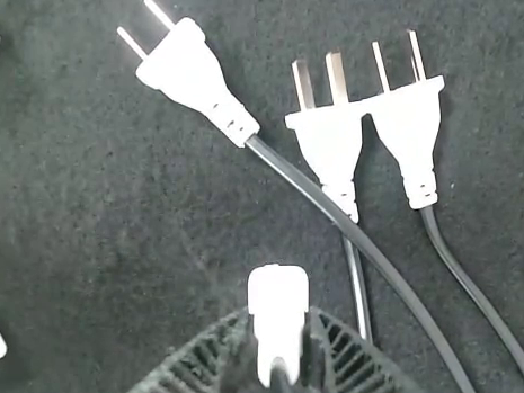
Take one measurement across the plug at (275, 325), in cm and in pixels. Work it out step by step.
True span ≈ 1.3 cm
Edge pixels: (254, 325), (304, 325)
Span in pixels = 304 - 254 = 50 px
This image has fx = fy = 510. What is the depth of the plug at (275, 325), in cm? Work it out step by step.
Depth = focal length * true span / span in pixels = 510 * 1.3 / 50 = 13.3 cm
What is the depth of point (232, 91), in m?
0.168
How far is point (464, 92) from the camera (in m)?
0.164
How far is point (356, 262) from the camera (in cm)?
17.5
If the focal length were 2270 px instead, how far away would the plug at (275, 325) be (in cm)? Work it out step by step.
Depth = focal length * true span / span in pixels = 2270 * 1.3 / 50 = 59.0 cm
